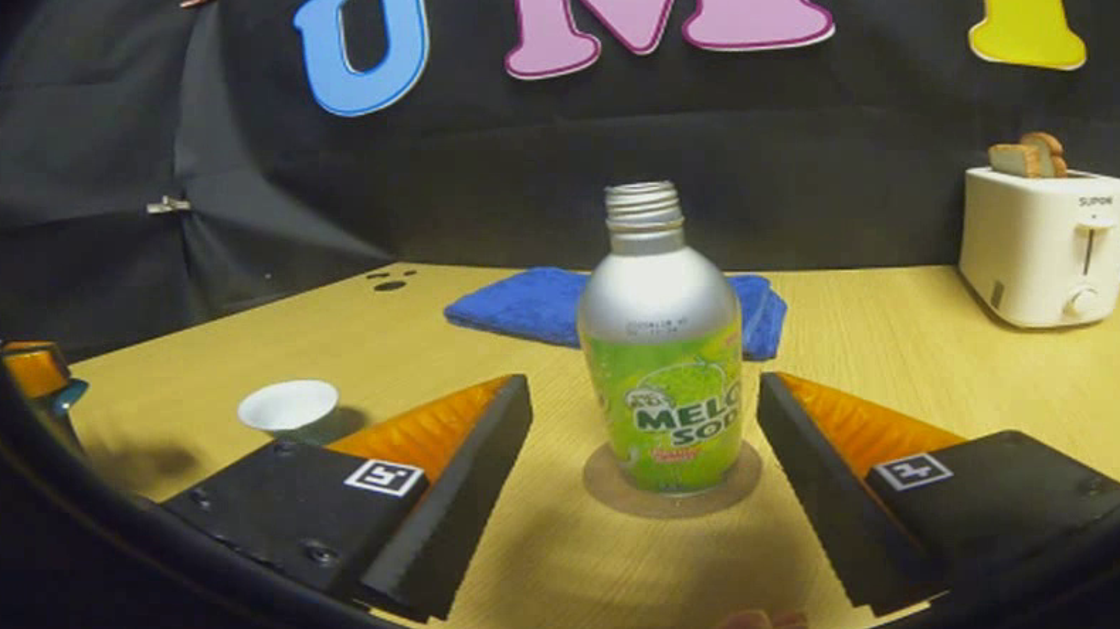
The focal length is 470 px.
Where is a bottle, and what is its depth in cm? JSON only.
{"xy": [658, 318], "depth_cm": 17.8}
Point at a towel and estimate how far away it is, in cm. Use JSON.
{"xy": [519, 308], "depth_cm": 48.2}
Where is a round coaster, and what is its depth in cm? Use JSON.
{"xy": [652, 506], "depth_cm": 20.9}
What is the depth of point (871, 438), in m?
0.097
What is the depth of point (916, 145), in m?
0.471
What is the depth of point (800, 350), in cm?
35.9
